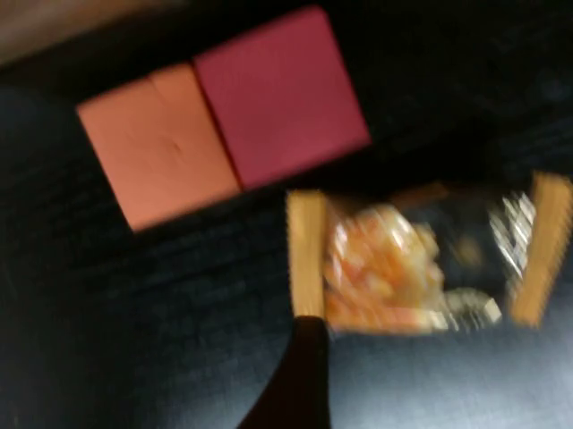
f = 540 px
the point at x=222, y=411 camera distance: 20.9 centimeters.
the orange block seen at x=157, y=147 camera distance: 16.0 centimeters.
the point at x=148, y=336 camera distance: 20.8 centimeters.
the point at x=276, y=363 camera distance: 20.3 centimeters.
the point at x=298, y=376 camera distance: 8.6 centimeters.
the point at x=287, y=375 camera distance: 8.6 centimeters.
